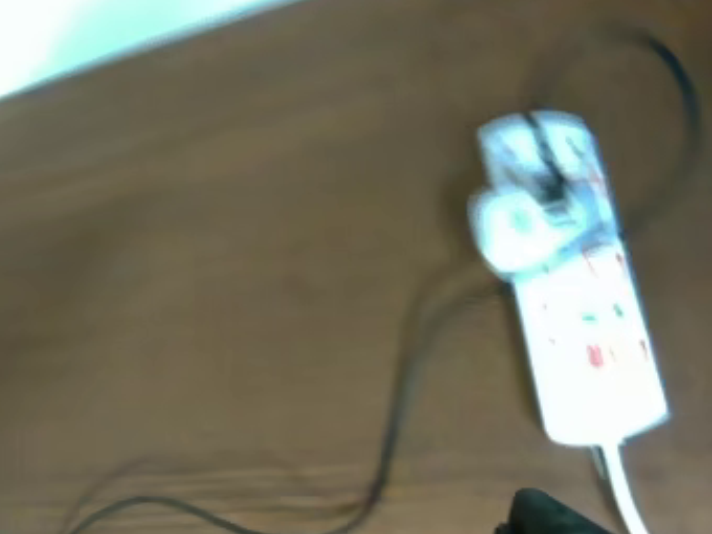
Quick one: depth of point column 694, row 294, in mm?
449 millimetres
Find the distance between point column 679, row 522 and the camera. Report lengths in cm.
41.2 centimetres
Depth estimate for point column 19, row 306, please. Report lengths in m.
0.555 metres
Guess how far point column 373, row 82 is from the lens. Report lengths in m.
0.548 metres
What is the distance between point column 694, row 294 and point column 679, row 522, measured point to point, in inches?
5.3 inches
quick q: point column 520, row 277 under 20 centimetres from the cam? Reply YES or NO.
NO
